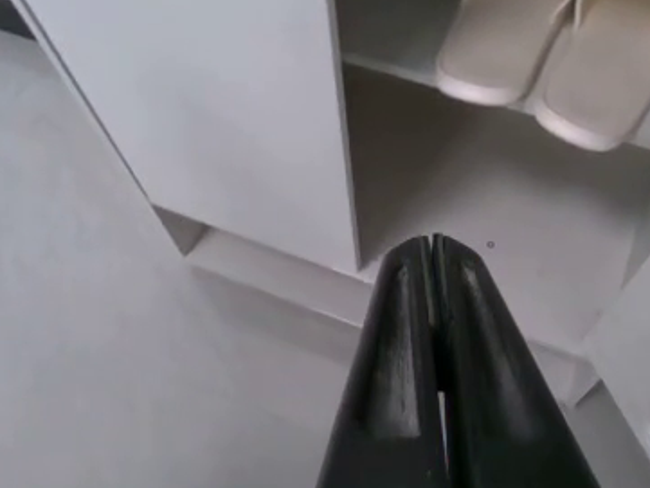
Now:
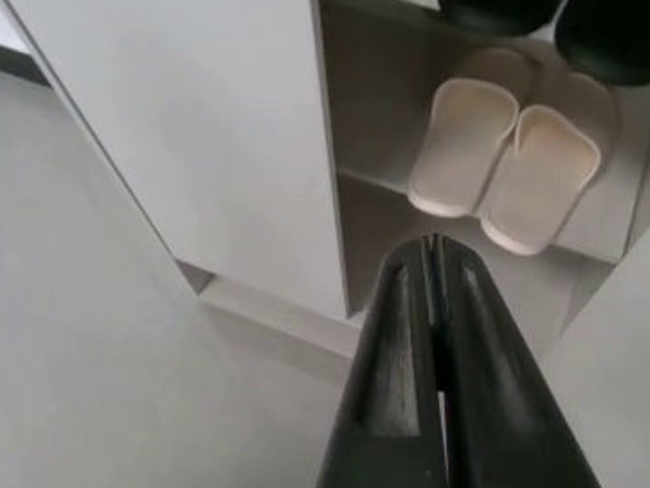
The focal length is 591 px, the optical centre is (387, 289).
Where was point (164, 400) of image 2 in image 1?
[142, 378]
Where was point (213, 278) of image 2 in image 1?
[204, 232]
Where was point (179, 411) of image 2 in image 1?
[159, 391]
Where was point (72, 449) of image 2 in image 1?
[34, 436]
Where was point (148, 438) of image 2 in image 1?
[122, 423]
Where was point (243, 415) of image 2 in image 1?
[235, 395]
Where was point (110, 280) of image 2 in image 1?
[86, 243]
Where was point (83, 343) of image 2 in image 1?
[52, 313]
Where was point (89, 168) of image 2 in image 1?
[68, 123]
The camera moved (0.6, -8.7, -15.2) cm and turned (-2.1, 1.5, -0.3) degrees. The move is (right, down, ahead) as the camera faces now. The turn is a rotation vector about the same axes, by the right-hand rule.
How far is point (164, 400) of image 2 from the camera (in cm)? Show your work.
In image 1: (142, 378)
Lens distortion: small
Without the rotation = (142, 378) rotated by (2.1, -1.5, 0.3) degrees = (124, 356)
Disparity in y = 356 - 400 = -44 px
Pixels from centre = 356 - 289 = 67 px
Depth = (focal length * move down - pixels from centre * move ahead) / disparity = (591 * (-8.7) - 67 * (-15.2)) / (-44) = (-5141.7 - (-1018.4)) / (-44) = -4123.3 / (-44) = 93.7 cm
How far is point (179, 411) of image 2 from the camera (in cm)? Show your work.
In image 1: (159, 391)
Lens distortion: small
Without the rotation = (159, 391) rotated by (2.1, -1.5, 0.3) degrees = (142, 369)
Disparity in y = 369 - 411 = -42 px
Pixels from centre = 369 - 289 = 80 px
Depth = (focal length * move down - pixels from centre * move ahead) / disparity = (591 * (-8.7) - 80 * (-15.2)) / (-42) = (-5141.7 - (-1216)) / (-42) = -3925.7 / (-42) = 93.5 cm
